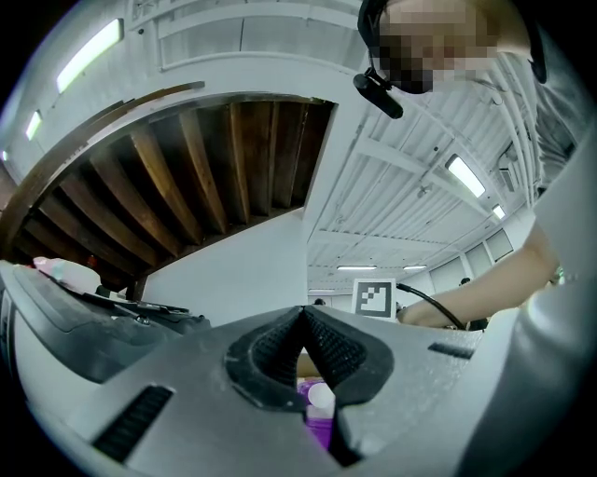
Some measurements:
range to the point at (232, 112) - 60.3 cm
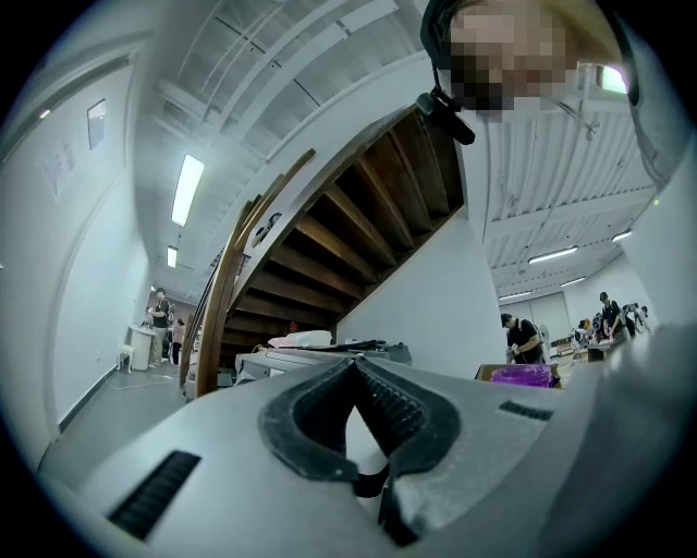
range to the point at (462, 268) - 148.1 cm
